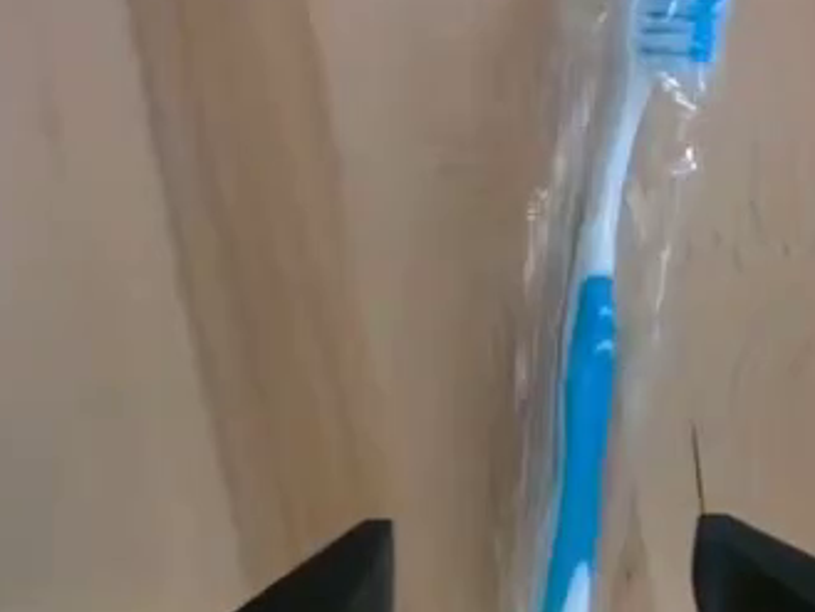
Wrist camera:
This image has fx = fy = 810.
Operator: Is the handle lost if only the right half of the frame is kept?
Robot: No.
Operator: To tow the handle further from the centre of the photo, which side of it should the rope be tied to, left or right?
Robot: Right.
